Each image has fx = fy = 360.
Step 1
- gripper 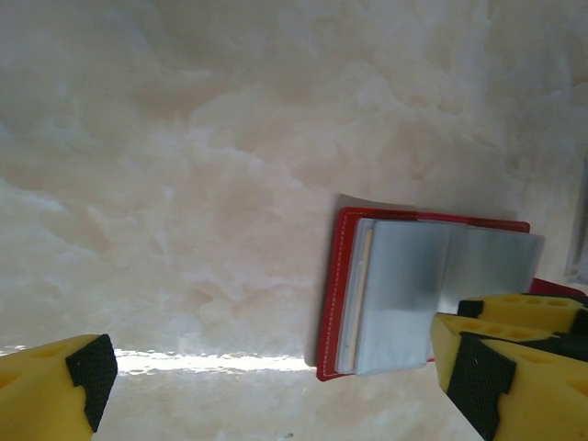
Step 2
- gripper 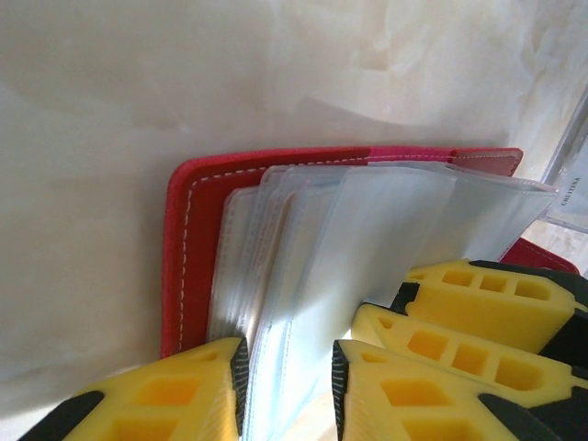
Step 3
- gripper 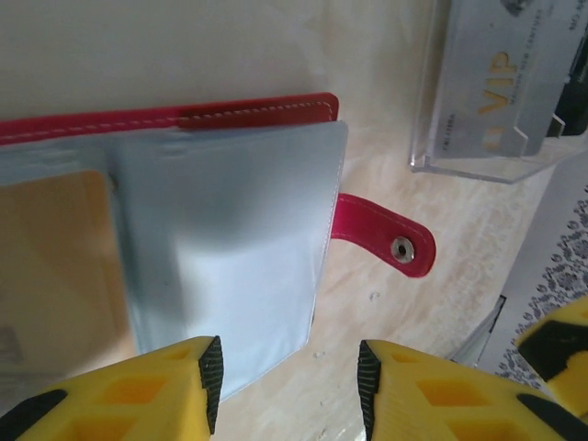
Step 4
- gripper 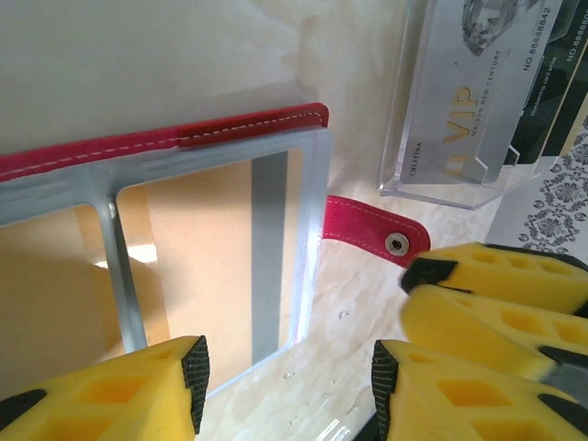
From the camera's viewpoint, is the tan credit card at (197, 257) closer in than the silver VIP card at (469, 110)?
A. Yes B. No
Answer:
A.
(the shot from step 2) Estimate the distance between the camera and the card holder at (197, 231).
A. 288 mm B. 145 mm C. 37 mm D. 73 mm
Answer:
D.
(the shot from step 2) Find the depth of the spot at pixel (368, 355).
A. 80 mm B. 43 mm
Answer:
A.
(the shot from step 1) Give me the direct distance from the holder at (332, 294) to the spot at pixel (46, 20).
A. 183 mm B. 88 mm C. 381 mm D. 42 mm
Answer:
A.
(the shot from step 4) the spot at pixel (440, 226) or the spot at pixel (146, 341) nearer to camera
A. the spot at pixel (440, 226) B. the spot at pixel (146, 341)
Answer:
B.
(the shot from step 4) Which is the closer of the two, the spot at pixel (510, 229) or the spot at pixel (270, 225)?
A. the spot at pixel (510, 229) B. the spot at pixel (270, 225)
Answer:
B.
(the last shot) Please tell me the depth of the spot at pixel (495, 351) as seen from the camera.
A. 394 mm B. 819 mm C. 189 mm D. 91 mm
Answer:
D.
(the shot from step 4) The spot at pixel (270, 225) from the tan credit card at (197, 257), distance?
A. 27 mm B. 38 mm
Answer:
A.
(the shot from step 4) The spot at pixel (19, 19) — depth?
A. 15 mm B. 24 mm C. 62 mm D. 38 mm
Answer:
C.
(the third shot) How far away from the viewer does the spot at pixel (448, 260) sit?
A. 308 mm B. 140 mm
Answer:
A.
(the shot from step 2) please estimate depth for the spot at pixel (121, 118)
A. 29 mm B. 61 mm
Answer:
B.
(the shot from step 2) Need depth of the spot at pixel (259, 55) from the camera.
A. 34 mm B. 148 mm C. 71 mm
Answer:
C.
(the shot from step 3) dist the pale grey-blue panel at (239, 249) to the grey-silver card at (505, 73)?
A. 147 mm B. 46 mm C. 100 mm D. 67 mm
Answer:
A.
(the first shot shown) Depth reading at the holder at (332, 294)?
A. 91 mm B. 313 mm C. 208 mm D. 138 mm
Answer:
C.
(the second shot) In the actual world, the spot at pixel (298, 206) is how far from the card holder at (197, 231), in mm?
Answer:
22 mm
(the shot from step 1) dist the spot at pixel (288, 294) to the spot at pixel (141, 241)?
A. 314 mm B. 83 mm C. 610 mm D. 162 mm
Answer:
B.
